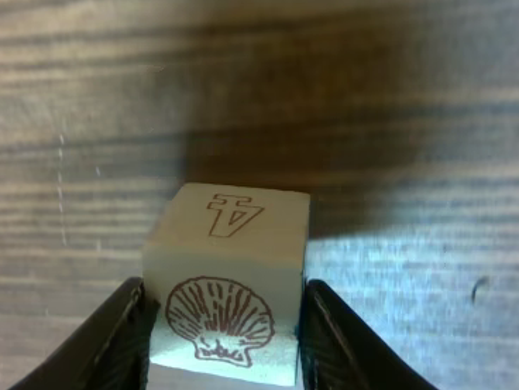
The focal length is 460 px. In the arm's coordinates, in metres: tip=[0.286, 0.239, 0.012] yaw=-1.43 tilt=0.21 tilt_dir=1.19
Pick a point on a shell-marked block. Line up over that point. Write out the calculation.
Shell-marked block: at (226, 243)
Going straight down, the gripper lands at: (223, 304)
Gap right in the picture ≈ 0.001 m
Gap up in the picture ≈ 0.016 m
Picture right, in the arm's axes = (cos(yaw), sin(yaw)) = (cos(-1.43), sin(-1.43)) = (0.140, -0.990)
Picture up, in the arm's axes = (-sin(yaw), cos(yaw)) = (0.990, 0.140)
Move = gap right × picture right + gap up × picture up = 0.001 × (0.140, -0.990) + 0.016 × (0.990, 0.140) = (0.016, 0.001) m
Target = tip + move = (0.286, 0.239) + (0.016, 0.001) = (0.302, 0.240) m
Distance to move = √(0.016² + 0.001²) = 0.016 m
Lined up before moving (within 0.02 m)? 0.016 < 0.02, so yes
